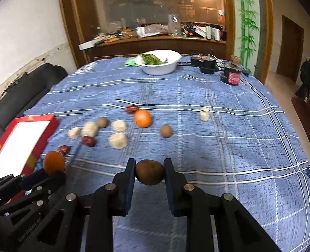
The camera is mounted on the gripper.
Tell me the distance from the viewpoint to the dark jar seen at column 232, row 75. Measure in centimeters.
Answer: Maybe 30.2 centimeters.
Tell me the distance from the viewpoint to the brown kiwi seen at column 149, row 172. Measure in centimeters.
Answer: Maybe 10.0 centimeters.
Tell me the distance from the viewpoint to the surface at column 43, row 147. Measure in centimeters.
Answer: Maybe 20.4 centimeters.
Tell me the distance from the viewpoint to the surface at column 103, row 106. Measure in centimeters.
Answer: Maybe 26.0 centimeters.
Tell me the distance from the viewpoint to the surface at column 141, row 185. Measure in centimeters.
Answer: Maybe 15.2 centimeters.
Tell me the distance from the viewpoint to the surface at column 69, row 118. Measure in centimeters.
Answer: Maybe 27.2 centimeters.
